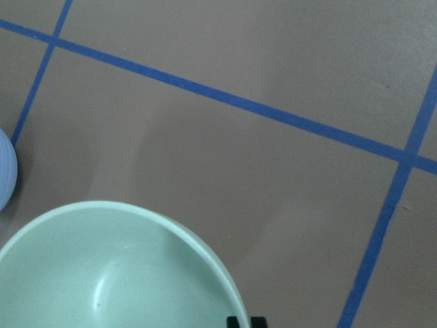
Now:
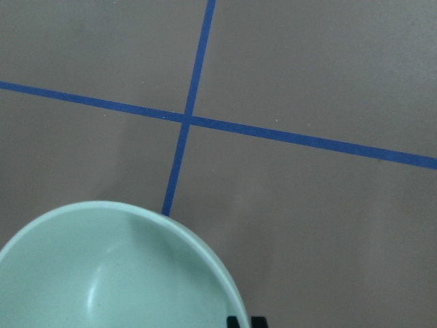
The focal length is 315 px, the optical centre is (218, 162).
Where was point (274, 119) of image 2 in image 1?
[123, 48]
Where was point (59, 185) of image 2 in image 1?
out of view
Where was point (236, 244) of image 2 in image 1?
[70, 158]
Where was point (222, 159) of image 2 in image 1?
[75, 80]
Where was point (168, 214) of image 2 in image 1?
[23, 125]
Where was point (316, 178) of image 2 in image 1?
[144, 105]
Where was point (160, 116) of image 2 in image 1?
[34, 35]
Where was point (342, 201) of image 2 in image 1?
[160, 128]
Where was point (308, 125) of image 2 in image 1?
[148, 56]
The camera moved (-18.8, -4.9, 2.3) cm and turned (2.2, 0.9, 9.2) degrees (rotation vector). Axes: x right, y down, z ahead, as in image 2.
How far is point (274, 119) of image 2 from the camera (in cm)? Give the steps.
Same point in image 1: (123, 48)
Lens distortion: small
With the camera's turn undone = (123, 48) rotated by (-2.2, -0.9, -9.2) degrees = (103, 78)
Shift in x = 103 - 274 = -171 px
Pixels from centre = 103 - 218 = -115 px
Depth = (focal length × move right - pixels from centre × move ahead) / shift = (315 × (-18.8) - (-115) × 2.3) / (-171) = (-5922 - (-264.5)) / (-171) = -5657.5 / (-171) = 33.1 cm
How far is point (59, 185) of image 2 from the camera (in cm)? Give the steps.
Same point in image 1: out of view, so can't triangulate
Depth ≈ 39.6 cm
